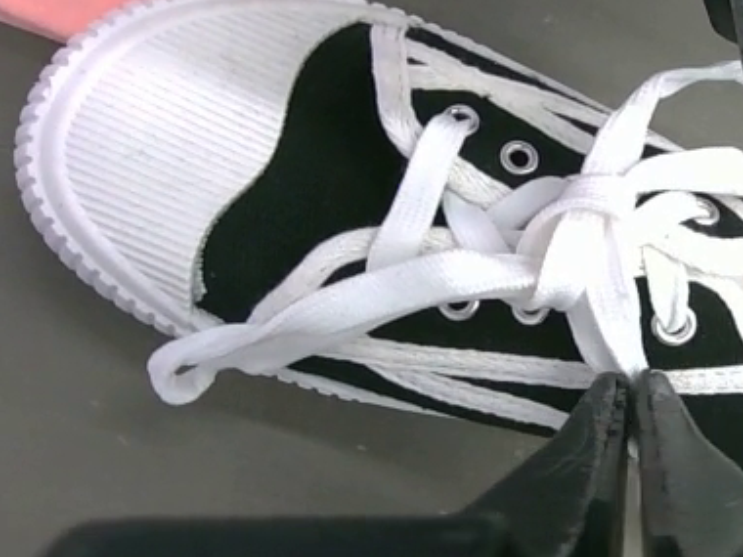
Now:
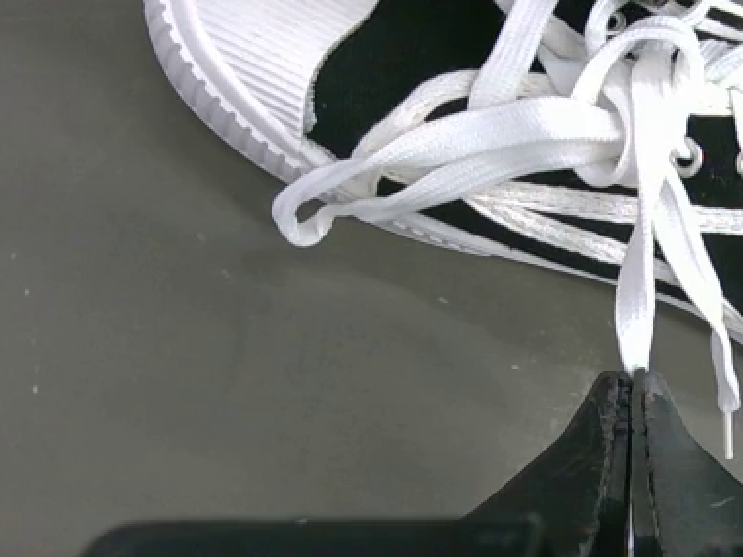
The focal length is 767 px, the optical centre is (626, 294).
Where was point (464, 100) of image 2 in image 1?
[362, 262]
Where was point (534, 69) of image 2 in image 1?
[437, 223]
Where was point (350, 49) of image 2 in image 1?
[242, 210]
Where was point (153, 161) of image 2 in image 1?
[37, 323]
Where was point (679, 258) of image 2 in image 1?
hidden
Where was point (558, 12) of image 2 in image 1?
[464, 155]
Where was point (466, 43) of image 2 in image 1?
[366, 197]
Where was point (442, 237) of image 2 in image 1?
[351, 397]
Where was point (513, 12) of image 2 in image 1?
[413, 161]
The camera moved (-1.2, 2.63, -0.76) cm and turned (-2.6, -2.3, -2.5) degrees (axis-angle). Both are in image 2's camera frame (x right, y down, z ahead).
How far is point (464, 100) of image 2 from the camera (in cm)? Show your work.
Match in image 1: (362, 262)
Lens distortion: small
Corrected for the turn = (362, 262) rotated by (2.6, 2.3, 2.5) degrees = (398, 217)
Parallax in y = 217 - 100 = 117 px
Pixels from centre = 217 - 294 = -77 px
Depth = (focal length × move down - pixels from centre × move ahead) / parallax = (767 × 2.63 - (-77) × (-0.76)) / 117 = (2017.21 - 58.52) / 117 = 1958.69 / 117 = 16.7 cm
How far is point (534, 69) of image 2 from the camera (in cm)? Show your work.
Match in image 1: (437, 223)
Lens distortion: small
Corrected for the turn = (437, 223) rotated by (2.6, 2.3, 2.5) degrees = (472, 181)
Parallax in y = 181 - 69 = 112 px
Pixels from centre = 181 - 294 = -113 px
Depth = (focal length × move down - pixels from centre × move ahead) / parallax = (767 × 2.63 - (-113) × (-0.76)) / 112 = (2017.21 - 85.88) / 112 = 1931.33 / 112 = 17.2 cm
